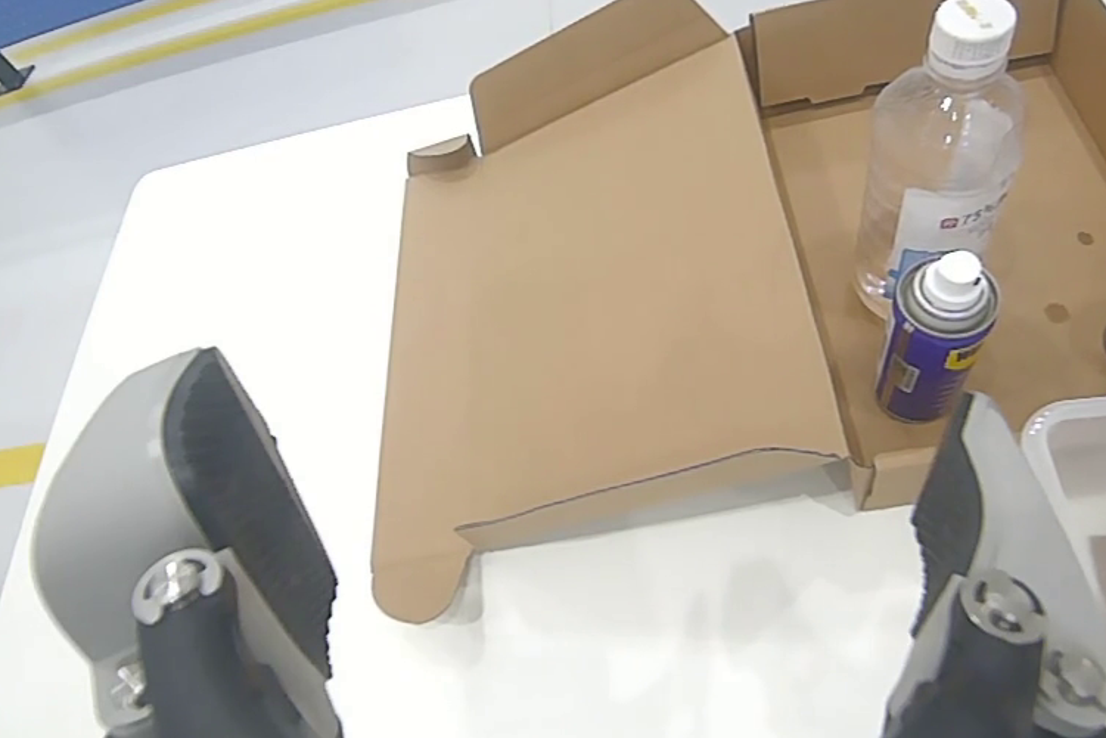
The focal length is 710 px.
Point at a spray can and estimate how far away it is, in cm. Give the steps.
Location: (941, 338)
Edge pixels: (888, 328), (980, 345)
Size in the image = √((980 - 888)² + (345 - 328)²) = 94 px
Physical size ≈ 3.9 cm
Depth = focal length × physical size / size in the image = 710 × 3.9 / 94 = 29.5 cm
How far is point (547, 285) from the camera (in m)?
0.447
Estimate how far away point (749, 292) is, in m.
0.373
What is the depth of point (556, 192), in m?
0.482
